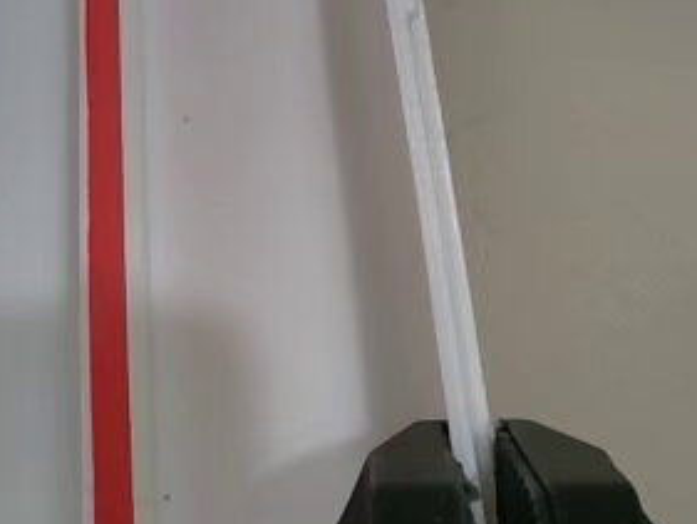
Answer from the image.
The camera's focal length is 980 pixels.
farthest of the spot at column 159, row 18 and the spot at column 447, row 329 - the spot at column 159, row 18
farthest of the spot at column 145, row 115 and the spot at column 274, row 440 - the spot at column 145, row 115
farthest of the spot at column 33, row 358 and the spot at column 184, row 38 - the spot at column 184, row 38
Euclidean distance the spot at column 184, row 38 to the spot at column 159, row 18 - 0.005 metres
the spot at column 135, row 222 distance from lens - 0.136 metres
